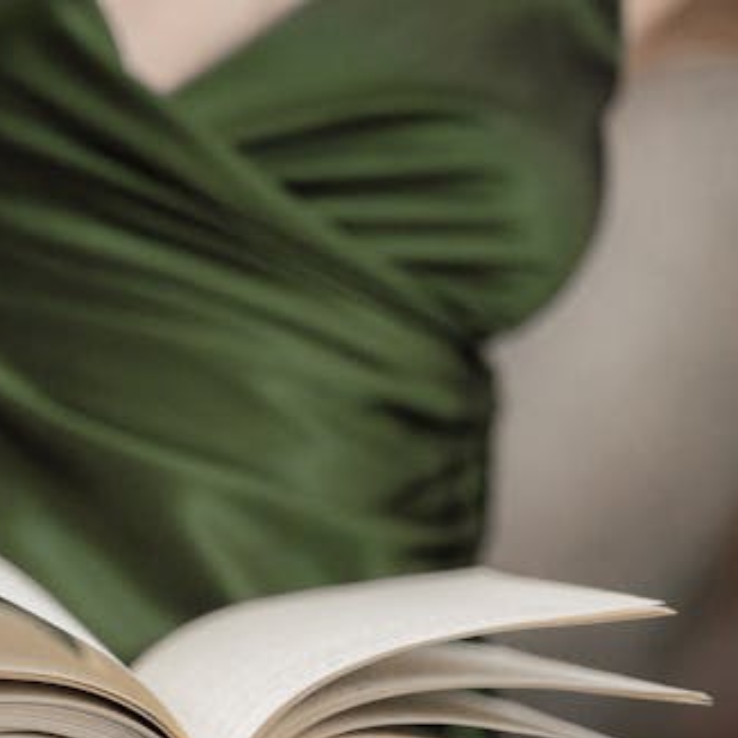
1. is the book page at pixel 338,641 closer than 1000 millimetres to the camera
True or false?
True
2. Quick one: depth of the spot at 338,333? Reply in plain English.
The spot at 338,333 is at a depth of 908 millimetres.
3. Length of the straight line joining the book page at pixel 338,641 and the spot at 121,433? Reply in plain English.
distance from the book page at pixel 338,641 to the spot at 121,433 is roughly 237 millimetres
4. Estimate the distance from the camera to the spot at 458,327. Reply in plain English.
The spot at 458,327 appears at a camera distance of 942 millimetres.
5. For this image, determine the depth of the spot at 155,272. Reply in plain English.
The distance between the lens and the spot at 155,272 is 890 millimetres.
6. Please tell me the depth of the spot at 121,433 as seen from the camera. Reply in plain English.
The depth of the spot at 121,433 is 883 millimetres.
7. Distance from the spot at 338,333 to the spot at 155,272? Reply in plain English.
As the crow flies, the spot at 155,272 to the spot at 338,333 is 67 millimetres.
